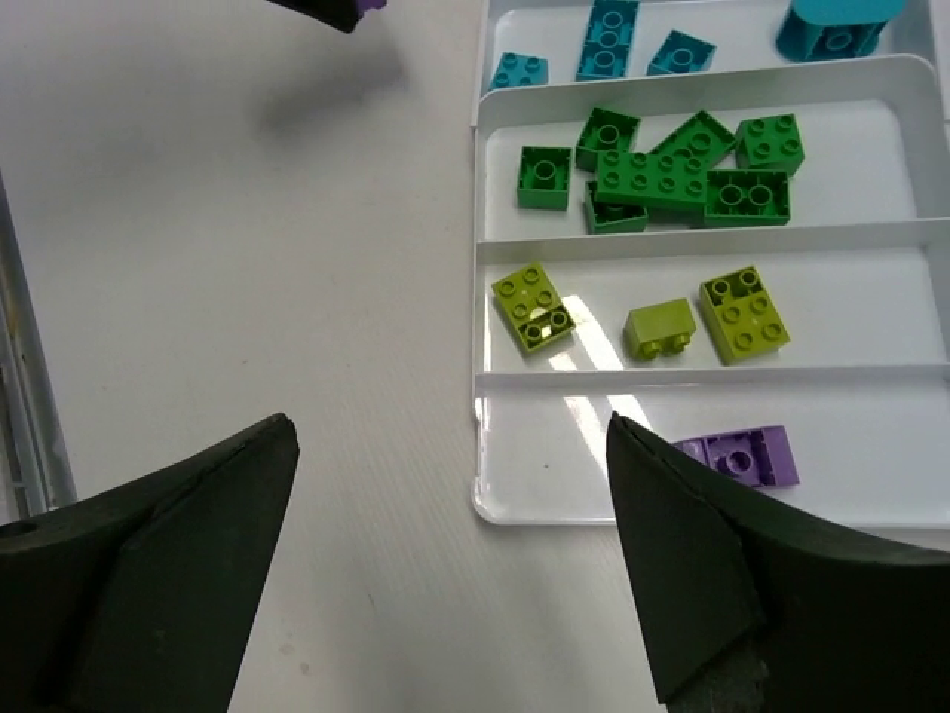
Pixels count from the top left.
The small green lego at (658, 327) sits 19.8 cm from the gripper's fingertips.
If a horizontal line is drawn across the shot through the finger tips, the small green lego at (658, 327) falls above it.
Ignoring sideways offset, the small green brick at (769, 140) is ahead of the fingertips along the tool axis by 24.2 cm.
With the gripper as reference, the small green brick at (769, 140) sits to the right.
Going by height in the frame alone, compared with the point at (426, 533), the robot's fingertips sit higher.
